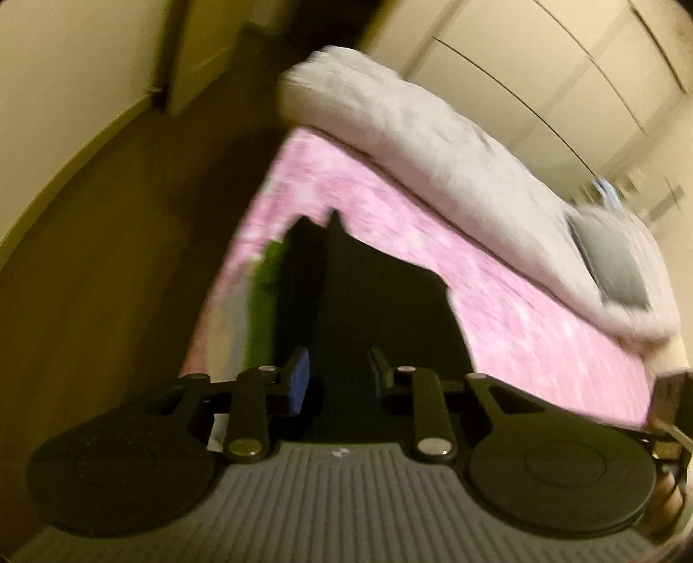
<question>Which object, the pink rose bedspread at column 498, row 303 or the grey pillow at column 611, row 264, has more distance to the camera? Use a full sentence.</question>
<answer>Comparing how far the pink rose bedspread at column 498, row 303 and the grey pillow at column 611, row 264 are from the camera, the farther is the grey pillow.</answer>
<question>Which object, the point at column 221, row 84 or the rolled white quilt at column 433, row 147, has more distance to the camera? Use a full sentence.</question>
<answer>Comparing how far the point at column 221, row 84 and the rolled white quilt at column 433, row 147 are from the camera, the farther is the point at column 221, row 84.</answer>
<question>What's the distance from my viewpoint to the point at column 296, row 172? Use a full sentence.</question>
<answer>Looking through the camera, the point at column 296, row 172 is about 55.1 cm away.</answer>
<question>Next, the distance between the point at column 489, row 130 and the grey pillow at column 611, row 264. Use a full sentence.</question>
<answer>The actual distance between the point at column 489, row 130 and the grey pillow at column 611, row 264 is close to 121.5 cm.</answer>
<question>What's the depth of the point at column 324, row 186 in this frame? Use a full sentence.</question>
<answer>The point at column 324, row 186 appears at a camera distance of 56.7 cm.</answer>
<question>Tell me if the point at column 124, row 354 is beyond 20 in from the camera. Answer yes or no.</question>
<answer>yes</answer>
